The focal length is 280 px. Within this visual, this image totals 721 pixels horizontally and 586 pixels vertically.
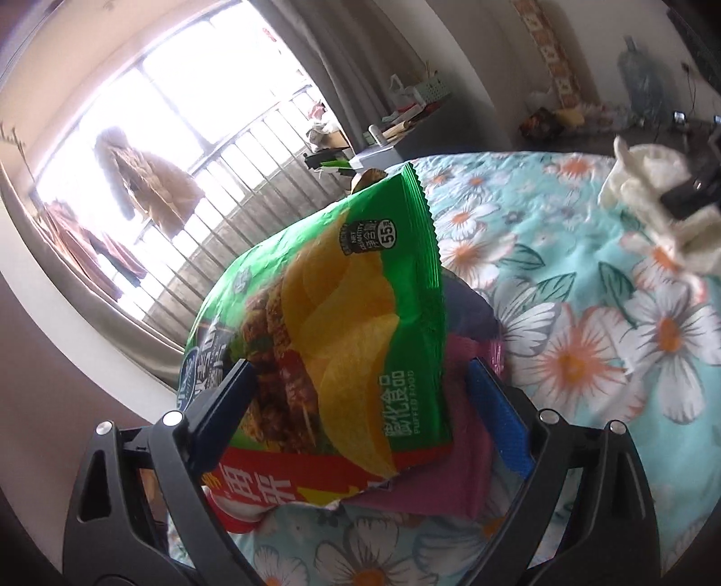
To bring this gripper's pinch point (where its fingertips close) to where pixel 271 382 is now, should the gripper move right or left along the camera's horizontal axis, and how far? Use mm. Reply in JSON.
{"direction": "left", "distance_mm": 40}

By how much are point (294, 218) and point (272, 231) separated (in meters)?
0.215

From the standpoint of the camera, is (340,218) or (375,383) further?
(340,218)

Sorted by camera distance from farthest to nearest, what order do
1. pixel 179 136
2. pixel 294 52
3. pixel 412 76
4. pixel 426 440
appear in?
pixel 179 136 → pixel 412 76 → pixel 294 52 → pixel 426 440

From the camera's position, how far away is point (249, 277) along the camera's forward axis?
0.156 meters

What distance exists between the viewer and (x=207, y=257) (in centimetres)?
200.4

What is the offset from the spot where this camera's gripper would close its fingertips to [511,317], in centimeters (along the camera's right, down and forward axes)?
(8.3, -1.8, 0.7)

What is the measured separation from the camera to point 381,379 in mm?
101

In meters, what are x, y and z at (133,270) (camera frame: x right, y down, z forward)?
(-1.675, -0.120, 1.507)

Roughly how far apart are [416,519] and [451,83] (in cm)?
167.1

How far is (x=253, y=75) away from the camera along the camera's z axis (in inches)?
72.36

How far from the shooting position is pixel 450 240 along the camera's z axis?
217mm

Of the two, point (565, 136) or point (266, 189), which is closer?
point (565, 136)

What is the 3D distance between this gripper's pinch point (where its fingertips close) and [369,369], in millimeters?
27

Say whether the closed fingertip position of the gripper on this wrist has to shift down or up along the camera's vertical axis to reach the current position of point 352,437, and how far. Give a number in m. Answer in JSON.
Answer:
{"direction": "down", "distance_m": 0.023}

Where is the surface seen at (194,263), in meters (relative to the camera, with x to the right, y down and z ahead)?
(-1.371, -0.190, 1.964)

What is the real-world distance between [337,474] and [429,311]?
0.077 m

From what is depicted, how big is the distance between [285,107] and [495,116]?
1.691 metres

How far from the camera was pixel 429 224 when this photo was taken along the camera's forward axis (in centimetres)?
12.4

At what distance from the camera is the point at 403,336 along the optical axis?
106 millimetres

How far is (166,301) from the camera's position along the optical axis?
1906 millimetres

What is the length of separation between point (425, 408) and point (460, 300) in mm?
54

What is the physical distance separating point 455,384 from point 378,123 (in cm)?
142.8

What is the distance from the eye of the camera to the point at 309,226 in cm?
15.0

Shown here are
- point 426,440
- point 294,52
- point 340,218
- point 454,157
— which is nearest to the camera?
point 426,440

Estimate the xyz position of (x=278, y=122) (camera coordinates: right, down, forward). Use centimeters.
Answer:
(-70.4, -137.5, 195.4)
